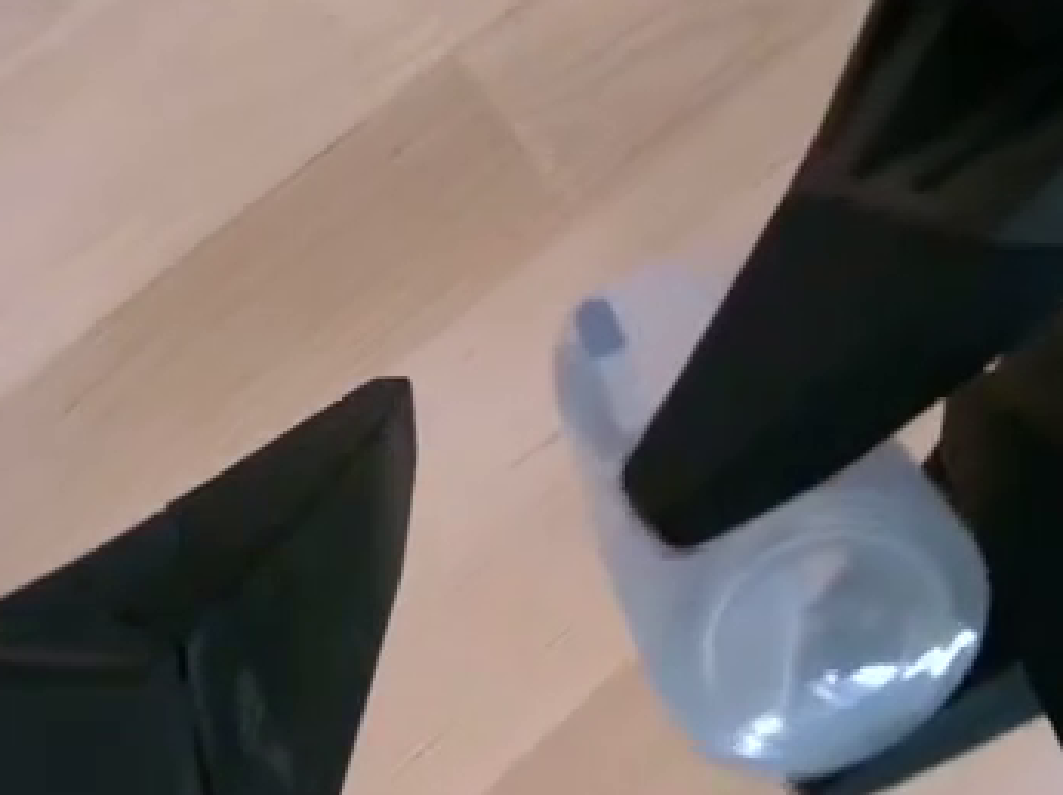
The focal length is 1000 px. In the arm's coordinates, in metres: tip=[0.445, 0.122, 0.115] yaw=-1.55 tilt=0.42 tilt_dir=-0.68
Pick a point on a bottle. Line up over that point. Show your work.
Bottle: at (811, 620)
Going straight down, the gripper lands at: (686, 432)
Offset right in the picture ≈ 0.004 m
Offset up in the picture ≈ -0.012 m
Picture right, in the arm's axes = (cos(yaw), sin(yaw)) = (cos(-1.55), sin(-1.55)) = (0.021, -1.000)
Picture up, in the arm's axes = (-sin(yaw), cos(yaw)) = (1.000, 0.021)
Move = offset right · picture right + offset up · picture up = 0.004 · (0.021, -1.000) + (-0.012) · (1.000, 0.021) = (-0.012, -0.004) m
Goal = tip + move = (0.445, 0.122) + (-0.012, -0.004) = (0.433, 0.118) m
Length of the move = √((-0.012)² + (-0.004)²) = 0.013 m
Lined up before the move (within 0.02 m)? 0.013 < 0.02, so yes
